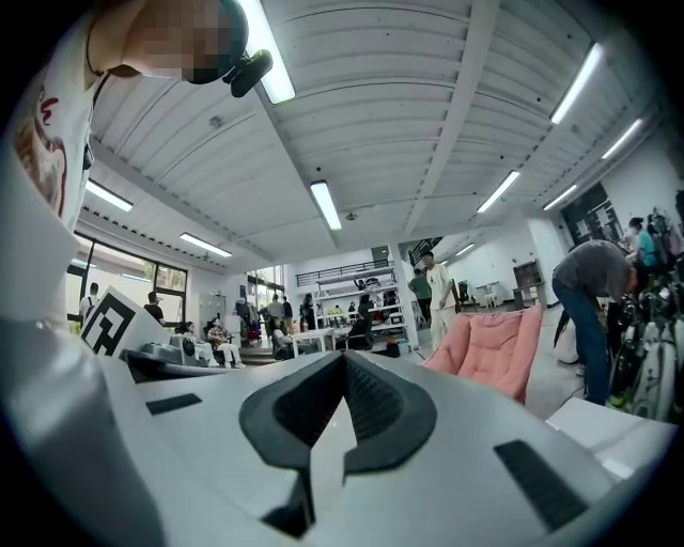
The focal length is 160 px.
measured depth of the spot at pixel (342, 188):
2.42 meters
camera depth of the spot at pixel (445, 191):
2.66 meters
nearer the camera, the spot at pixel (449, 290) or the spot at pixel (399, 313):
the spot at pixel (449, 290)
